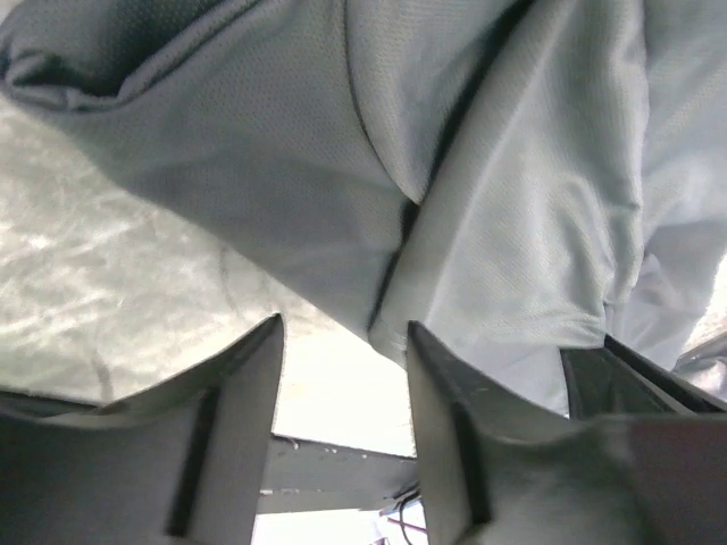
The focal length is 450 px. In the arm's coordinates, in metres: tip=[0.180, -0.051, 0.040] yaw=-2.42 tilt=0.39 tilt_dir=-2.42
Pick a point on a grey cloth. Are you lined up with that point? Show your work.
Grey cloth: at (493, 173)
Spot straight below the gripper: (315, 262)
Error right in the image: about 0.066 m
Error up in the image: about 0.027 m
Image right, in the arm's axes = (cos(yaw), sin(yaw)) = (cos(-2.42), sin(-2.42)) = (-0.751, -0.661)
Image up, in the arm's axes = (-sin(yaw), cos(yaw)) = (0.661, -0.751)
Move = error right * image right + error up * image up = 0.066 * (-0.751, -0.661) + 0.027 * (0.661, -0.751) = (-0.032, -0.064) m
Goal = tip + move = (0.180, -0.051) + (-0.032, -0.064) = (0.148, -0.115) m
Length of the move = sqrt((-0.032)^2 + (-0.064)^2) = 0.072 m
Lined up (within 0.02 m)? 0.072 >= 0.02, so no
